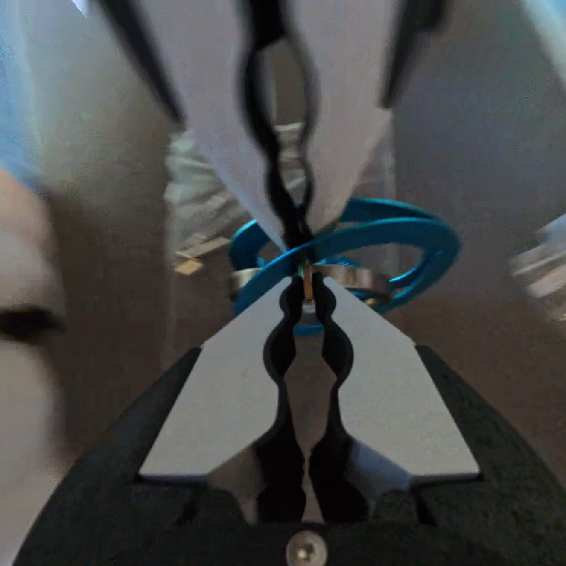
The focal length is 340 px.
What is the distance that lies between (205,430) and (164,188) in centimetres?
26.7

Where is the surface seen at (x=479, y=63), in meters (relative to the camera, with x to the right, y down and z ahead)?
(0.153, -0.167, 0.270)

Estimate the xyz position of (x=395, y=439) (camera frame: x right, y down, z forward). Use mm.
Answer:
(23, 32, 65)

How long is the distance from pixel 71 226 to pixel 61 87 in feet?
0.442

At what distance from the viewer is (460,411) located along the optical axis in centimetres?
7.0

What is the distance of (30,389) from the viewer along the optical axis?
263 millimetres

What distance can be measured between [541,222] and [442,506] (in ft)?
0.809

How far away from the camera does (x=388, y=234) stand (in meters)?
0.141

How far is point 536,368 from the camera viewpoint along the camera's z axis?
205 millimetres

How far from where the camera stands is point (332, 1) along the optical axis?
0.283ft

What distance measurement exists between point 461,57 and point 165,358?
32.6cm

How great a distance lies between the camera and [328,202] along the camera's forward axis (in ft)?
0.397

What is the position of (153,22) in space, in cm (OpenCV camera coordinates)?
(-3.2, -6.4, 9.6)

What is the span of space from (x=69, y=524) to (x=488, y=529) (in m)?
0.069

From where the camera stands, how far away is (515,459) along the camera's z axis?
59mm

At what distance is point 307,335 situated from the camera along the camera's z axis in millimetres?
244

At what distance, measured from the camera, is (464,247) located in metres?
0.237
